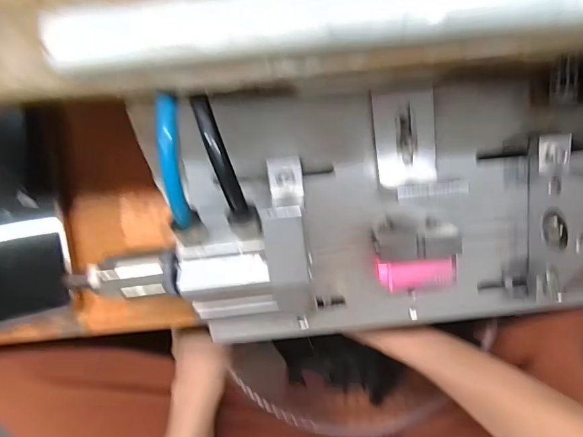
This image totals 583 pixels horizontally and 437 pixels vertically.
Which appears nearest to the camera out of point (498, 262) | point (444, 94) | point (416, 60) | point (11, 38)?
point (416, 60)

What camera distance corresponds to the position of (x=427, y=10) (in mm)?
154

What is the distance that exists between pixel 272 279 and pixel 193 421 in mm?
224

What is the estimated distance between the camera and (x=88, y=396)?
0.416 meters

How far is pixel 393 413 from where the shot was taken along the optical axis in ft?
1.578

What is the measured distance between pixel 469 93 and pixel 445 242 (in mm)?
94

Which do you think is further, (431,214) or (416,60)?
(431,214)

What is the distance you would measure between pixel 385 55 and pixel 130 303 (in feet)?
0.828

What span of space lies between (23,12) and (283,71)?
0.115m

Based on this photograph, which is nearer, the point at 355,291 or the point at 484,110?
the point at 484,110

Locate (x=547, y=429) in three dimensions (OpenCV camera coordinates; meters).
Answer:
(0.202, 0.165, 0.301)

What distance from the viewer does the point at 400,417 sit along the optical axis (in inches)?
18.82

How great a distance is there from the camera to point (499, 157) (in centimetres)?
25.0

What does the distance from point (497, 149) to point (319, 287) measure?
147 millimetres

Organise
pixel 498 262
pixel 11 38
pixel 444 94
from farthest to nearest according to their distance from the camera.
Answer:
pixel 498 262, pixel 444 94, pixel 11 38

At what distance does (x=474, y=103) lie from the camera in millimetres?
244

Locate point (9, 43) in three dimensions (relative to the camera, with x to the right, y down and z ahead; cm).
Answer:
(-11.8, -7.5, 19.0)

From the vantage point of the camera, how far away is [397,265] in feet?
0.804

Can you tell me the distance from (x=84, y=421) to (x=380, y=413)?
311mm

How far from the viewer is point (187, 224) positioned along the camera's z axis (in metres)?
0.203

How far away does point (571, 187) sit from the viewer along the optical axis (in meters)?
0.209

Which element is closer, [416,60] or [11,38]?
[416,60]

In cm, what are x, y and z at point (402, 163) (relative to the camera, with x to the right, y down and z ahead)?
(7.1, -3.5, 24.8)
